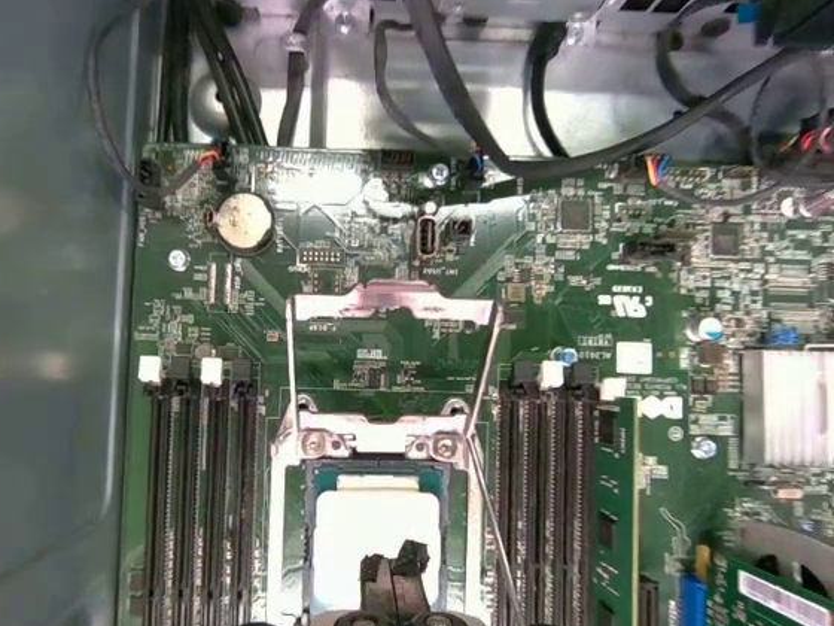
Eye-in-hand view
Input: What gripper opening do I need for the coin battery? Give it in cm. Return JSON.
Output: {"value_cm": 2.2}
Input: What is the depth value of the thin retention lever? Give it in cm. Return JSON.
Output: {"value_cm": 21.4}
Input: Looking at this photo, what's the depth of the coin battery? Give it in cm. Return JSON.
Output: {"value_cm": 21.2}
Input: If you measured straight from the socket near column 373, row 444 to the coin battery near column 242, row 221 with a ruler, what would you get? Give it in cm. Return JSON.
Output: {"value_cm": 9.2}
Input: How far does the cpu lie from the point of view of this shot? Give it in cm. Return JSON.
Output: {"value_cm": 20.4}
